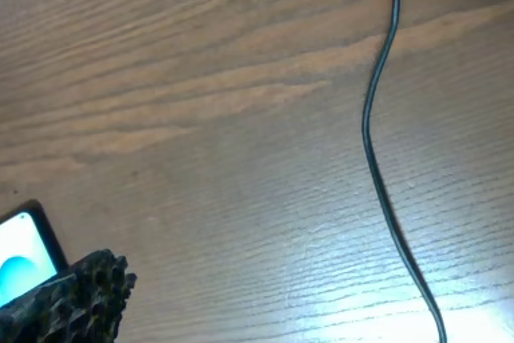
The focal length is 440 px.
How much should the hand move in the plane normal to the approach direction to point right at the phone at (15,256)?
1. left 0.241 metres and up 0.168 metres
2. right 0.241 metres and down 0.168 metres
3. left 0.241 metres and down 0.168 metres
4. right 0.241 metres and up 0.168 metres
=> 3
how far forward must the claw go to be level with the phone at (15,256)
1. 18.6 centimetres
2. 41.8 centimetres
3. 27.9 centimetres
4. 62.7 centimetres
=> 1
